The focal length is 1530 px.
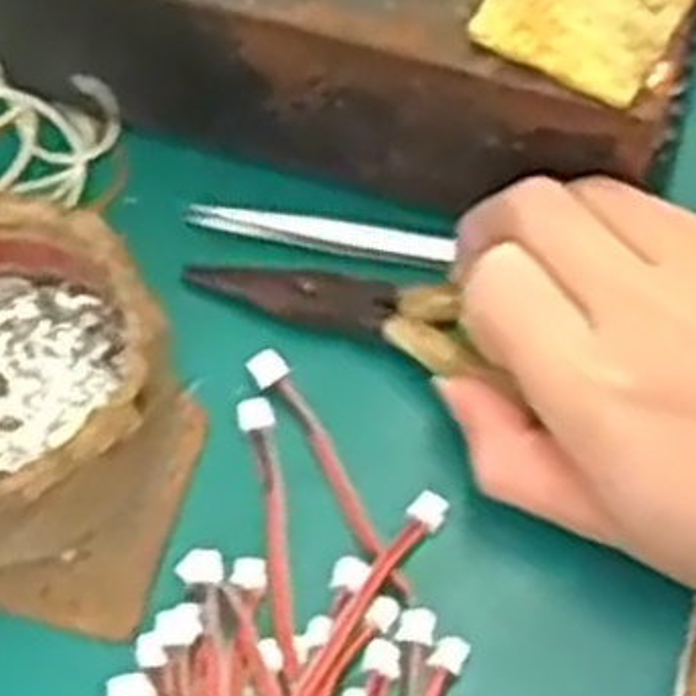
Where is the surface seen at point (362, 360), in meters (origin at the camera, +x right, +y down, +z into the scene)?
(0.004, 0.003, 0.397)

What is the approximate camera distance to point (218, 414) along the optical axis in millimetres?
389

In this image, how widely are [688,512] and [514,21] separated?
0.389ft

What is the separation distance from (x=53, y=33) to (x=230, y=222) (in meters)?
0.067

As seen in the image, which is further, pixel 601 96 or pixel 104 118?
pixel 104 118

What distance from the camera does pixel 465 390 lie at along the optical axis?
36.5cm

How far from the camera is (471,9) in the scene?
14.14 inches

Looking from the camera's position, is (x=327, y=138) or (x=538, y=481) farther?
(x=327, y=138)

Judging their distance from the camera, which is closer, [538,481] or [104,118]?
[538,481]

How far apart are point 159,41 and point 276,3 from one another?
3.6 centimetres

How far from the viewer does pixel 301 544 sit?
37.2 cm

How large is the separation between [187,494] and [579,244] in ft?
0.378

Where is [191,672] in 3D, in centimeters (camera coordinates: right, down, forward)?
(-3.5, 7.4, 34.7)

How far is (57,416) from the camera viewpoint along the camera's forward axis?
1.254 feet

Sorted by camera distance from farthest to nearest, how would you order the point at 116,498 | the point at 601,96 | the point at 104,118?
the point at 104,118 > the point at 116,498 > the point at 601,96

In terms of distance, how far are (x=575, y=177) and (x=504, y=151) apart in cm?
1.9

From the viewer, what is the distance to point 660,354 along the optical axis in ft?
1.075

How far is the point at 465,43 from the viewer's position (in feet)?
1.163

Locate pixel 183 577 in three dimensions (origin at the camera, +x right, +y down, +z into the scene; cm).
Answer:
(-3.9, 5.4, 36.2)

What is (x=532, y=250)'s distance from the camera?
34.6 cm

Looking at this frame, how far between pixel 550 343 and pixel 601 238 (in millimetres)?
29

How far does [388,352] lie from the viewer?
1.299ft

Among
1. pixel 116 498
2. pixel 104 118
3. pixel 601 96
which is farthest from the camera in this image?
pixel 104 118
